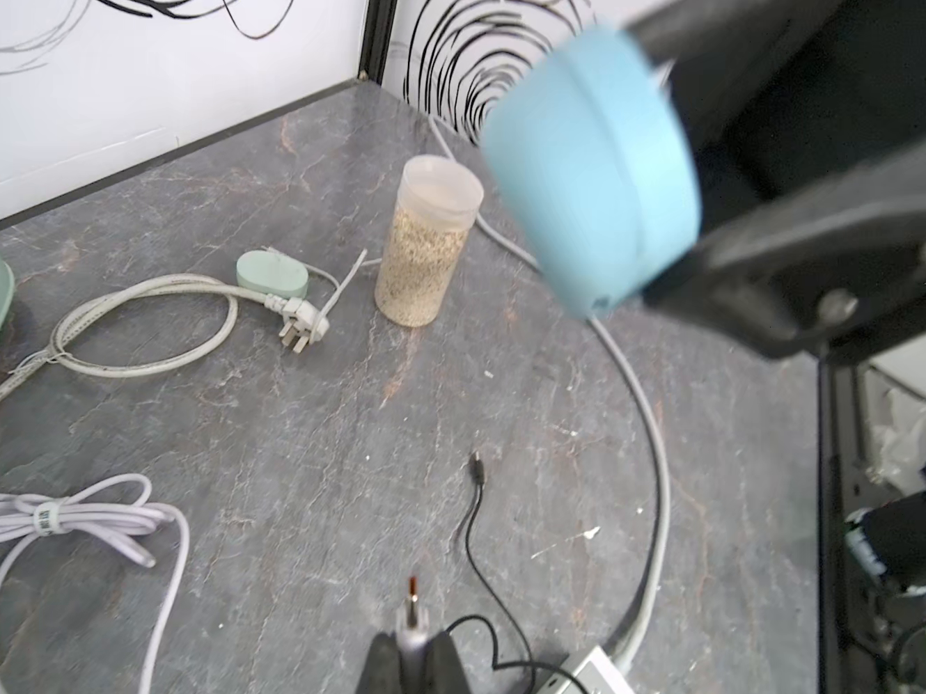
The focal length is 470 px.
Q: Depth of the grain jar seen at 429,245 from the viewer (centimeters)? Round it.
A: 37 cm
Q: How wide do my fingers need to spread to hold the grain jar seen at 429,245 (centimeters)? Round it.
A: 6 cm
